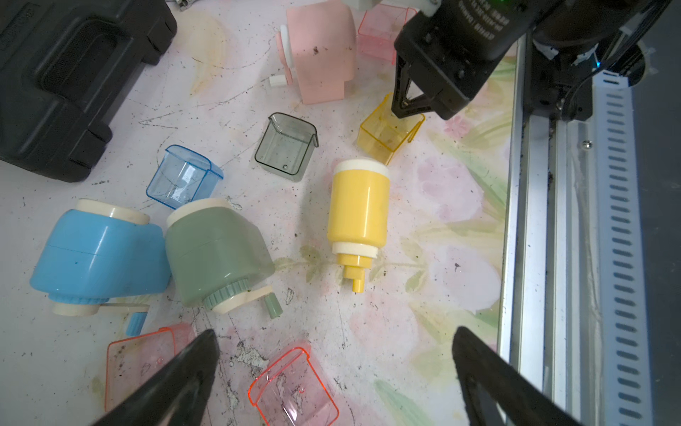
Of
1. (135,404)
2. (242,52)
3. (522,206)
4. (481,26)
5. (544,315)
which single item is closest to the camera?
(135,404)

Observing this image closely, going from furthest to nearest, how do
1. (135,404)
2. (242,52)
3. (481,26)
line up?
(242,52) → (481,26) → (135,404)

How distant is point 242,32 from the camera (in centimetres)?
32.3

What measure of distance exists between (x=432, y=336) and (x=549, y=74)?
12.17 inches

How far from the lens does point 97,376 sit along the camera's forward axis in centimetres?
22.4

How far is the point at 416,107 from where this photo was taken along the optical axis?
23.5 centimetres

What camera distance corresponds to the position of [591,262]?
0.779 ft

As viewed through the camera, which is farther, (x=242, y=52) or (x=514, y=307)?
(x=242, y=52)

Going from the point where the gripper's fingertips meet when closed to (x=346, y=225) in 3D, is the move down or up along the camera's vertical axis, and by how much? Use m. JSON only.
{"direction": "up", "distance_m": 0.038}

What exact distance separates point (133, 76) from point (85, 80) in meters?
0.055

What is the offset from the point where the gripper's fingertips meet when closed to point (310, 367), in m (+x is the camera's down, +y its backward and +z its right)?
(0.090, -0.128, -0.024)

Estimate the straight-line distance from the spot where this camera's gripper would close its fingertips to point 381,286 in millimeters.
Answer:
154

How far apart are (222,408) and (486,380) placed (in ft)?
0.780

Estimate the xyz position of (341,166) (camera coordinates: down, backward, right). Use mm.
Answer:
(-29, -186, 4)

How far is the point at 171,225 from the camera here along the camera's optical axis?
0.581 feet

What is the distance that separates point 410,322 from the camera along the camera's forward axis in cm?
23.1

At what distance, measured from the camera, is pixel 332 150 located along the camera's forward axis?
0.915ft

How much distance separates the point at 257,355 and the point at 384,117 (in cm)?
26.6

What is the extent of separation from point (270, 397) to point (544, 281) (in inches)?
11.16

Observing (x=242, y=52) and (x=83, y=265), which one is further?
(x=242, y=52)

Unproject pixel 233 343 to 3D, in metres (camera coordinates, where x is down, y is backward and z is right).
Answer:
(0.123, -0.229, -0.099)

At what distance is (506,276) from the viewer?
24.1 centimetres

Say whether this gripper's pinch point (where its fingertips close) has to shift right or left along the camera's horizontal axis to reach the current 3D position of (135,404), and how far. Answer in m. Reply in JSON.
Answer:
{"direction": "left", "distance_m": 0.052}

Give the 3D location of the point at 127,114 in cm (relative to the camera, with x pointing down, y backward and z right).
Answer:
(-10.6, -29.5, -25.7)

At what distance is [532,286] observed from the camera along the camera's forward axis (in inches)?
9.32

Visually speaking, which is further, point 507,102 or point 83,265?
point 507,102

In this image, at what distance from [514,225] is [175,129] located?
1.311 ft
